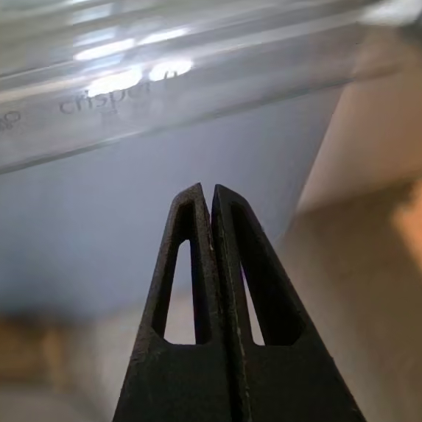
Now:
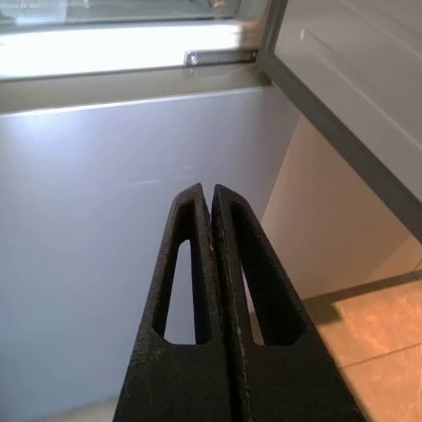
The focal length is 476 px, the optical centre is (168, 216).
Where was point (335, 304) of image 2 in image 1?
[416, 184]
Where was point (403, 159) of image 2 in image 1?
out of view
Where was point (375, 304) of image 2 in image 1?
out of view
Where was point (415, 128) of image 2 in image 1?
out of view
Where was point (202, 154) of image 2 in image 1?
[266, 62]
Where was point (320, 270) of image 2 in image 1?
[398, 160]
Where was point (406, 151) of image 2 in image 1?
out of view
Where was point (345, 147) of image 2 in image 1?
out of view
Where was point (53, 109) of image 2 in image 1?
[96, 35]
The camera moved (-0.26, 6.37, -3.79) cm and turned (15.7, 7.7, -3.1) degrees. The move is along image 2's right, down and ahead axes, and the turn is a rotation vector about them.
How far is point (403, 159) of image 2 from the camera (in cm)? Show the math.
Match in image 1: out of view, so can't triangulate
Depth by eye ≈ 39.1 cm
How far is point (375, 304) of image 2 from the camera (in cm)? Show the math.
Match in image 1: out of view, so can't triangulate
Depth by eye ≈ 138.8 cm
